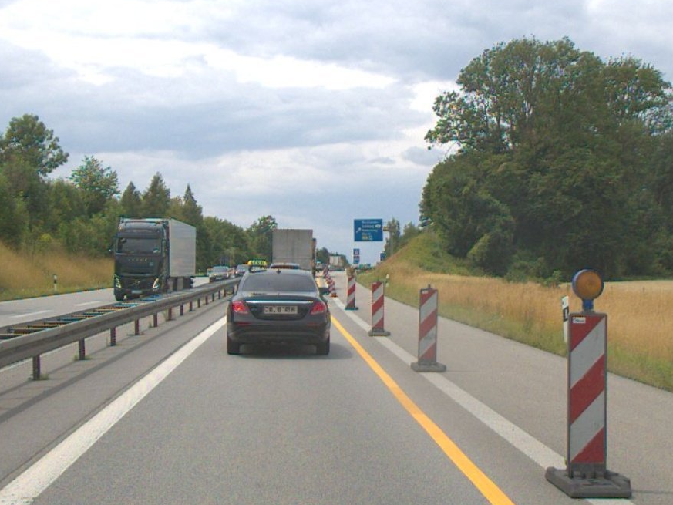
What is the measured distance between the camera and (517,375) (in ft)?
58.9

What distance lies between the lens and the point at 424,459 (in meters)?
10.00

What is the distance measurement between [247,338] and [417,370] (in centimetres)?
313

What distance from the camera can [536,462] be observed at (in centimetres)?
971

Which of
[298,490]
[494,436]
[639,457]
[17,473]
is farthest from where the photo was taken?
[494,436]

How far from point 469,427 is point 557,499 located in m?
3.55

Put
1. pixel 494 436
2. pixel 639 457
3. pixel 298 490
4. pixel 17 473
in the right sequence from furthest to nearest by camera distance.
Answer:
pixel 494 436, pixel 639 457, pixel 17 473, pixel 298 490

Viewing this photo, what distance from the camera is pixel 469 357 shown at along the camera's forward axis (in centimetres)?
2118

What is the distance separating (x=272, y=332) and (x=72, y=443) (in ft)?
32.1

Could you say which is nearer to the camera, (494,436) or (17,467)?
(17,467)

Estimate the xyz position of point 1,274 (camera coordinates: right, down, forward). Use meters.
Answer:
(-20.17, 1.29, 74.38)

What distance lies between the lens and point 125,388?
15.6 m

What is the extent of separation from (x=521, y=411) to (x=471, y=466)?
3.98 meters

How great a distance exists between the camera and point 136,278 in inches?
2430

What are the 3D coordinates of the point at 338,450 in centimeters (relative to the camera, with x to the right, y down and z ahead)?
(2, 160, 1055)

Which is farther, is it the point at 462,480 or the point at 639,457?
the point at 639,457

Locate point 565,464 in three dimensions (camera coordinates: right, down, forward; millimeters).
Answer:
(1733, 1532, 9499)

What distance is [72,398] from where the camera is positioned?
48.4 feet

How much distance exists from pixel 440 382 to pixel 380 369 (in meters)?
2.38

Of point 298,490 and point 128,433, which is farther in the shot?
point 128,433

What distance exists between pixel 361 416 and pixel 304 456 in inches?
114

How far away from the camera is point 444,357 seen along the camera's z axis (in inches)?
837

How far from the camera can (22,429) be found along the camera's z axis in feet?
39.0
